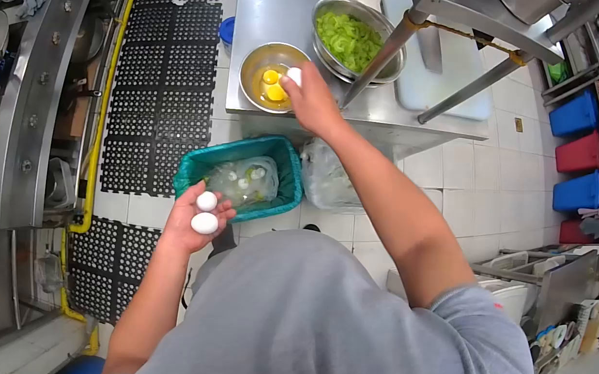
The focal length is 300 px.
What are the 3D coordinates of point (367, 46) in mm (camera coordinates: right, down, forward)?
(181, -332, 659)

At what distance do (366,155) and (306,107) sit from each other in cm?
13.5

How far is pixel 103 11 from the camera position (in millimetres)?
1102

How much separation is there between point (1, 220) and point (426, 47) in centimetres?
138.0

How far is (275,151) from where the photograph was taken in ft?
4.122

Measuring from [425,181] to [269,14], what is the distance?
1.336 m

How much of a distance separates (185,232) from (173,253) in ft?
0.154

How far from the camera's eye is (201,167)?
43.99 inches

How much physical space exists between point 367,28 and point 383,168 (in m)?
0.429

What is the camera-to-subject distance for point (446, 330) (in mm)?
231

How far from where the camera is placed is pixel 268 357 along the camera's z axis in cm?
23.3

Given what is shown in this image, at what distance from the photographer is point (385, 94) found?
730mm

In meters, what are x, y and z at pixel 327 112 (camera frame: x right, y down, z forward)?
(0.049, -0.122, 0.488)

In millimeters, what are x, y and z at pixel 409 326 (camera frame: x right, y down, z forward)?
(110, 133, 249)

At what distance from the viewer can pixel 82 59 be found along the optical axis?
1118 millimetres

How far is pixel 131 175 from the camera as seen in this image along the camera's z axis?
134.5cm

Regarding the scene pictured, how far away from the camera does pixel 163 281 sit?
0.438m

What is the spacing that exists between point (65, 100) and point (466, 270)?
1529 millimetres
